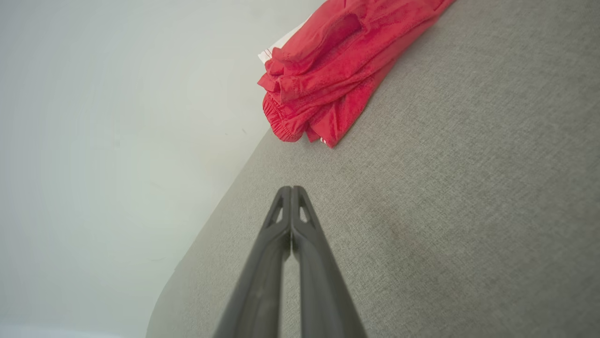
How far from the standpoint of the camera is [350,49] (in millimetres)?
194

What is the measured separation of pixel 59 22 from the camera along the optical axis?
0.380 meters

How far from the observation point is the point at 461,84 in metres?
0.155

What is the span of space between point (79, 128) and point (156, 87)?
19.7cm

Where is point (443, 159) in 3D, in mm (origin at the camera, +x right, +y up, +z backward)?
(91, 4, -144)

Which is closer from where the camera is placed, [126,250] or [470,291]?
[470,291]

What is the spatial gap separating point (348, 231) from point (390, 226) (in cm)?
3.4

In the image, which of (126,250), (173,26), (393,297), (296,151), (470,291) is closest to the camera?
(470,291)

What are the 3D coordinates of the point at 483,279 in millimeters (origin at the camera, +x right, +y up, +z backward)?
(88, -54, -107)

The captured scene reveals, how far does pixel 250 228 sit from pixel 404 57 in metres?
0.247

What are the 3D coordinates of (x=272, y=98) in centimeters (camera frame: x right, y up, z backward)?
(-2.6, 6.8, -23.3)

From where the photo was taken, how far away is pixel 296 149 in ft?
0.960

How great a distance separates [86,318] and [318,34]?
126.9 cm

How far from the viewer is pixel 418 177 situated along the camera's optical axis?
151 mm

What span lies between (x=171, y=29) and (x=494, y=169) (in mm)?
521

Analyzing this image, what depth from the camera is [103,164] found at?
1.751ft

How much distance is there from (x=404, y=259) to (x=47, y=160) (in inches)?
29.00

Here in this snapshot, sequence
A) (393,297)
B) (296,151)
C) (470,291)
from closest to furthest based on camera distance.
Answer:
(470,291) → (393,297) → (296,151)

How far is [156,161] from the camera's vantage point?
55.6 cm

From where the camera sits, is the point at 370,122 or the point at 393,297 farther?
the point at 370,122

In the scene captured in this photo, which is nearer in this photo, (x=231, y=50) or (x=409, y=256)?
(x=409, y=256)

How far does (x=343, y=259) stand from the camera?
0.555 feet

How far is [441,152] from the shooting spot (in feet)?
0.478
